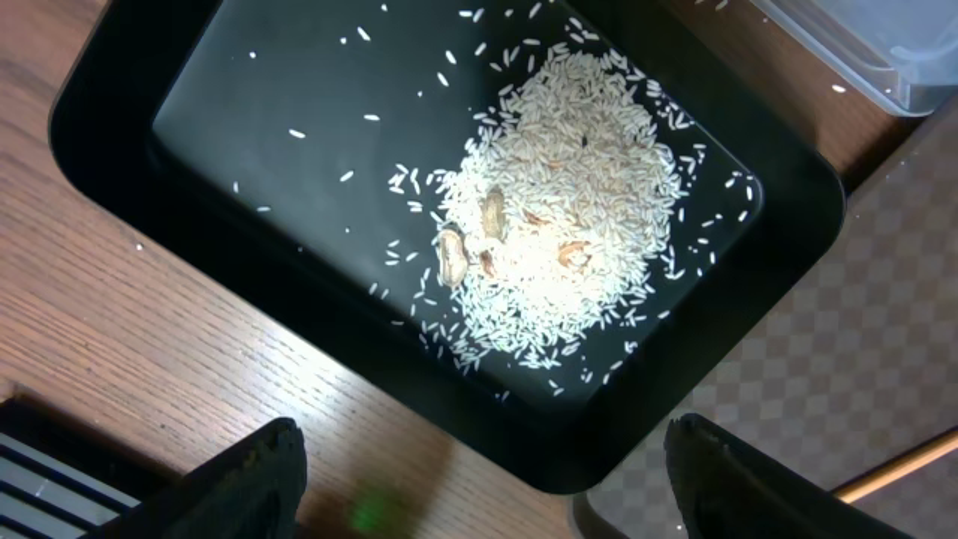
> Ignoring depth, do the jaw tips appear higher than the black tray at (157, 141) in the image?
no
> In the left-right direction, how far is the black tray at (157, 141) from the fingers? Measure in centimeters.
left by 14.5
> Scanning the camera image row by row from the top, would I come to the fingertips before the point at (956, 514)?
yes
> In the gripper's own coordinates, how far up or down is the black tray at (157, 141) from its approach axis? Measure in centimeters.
up by 2.9
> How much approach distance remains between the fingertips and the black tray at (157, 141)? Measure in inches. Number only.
5.8
